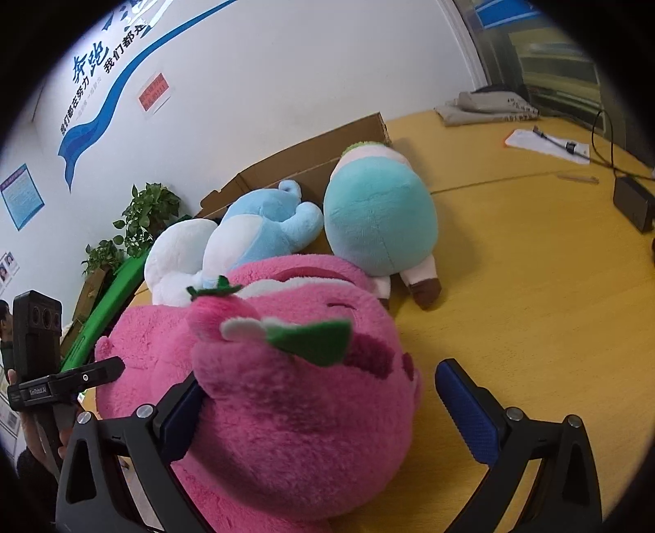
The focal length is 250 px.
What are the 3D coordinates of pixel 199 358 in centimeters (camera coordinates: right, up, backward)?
(-4.0, -2.3, -6.8)

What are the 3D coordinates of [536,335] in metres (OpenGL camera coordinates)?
(0.142, -0.035, -0.127)

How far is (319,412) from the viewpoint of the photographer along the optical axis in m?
0.07

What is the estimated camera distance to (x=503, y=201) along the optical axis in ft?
0.78

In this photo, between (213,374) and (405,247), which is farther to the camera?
(405,247)

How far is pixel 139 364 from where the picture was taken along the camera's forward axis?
133mm

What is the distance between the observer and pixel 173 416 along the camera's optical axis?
0.06 m

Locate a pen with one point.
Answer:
[579, 179]

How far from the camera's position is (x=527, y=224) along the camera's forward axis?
0.20 m

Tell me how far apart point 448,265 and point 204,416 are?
21.4cm

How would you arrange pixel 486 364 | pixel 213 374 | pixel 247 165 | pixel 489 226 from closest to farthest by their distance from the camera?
pixel 213 374
pixel 486 364
pixel 489 226
pixel 247 165

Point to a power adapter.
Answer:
[635, 201]

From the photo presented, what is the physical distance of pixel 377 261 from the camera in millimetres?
184

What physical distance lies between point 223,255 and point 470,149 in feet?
1.50

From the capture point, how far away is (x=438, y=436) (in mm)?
118

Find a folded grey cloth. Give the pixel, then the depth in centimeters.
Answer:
[487, 106], 46.2 centimeters

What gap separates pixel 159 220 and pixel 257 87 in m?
0.91

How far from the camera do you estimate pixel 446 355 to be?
6.05 inches

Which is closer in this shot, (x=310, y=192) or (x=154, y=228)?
(x=310, y=192)

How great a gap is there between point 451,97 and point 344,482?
1170 mm

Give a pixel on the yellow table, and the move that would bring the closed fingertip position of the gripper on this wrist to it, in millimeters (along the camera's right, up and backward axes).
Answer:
(533, 267), offset (173, 51, -34)
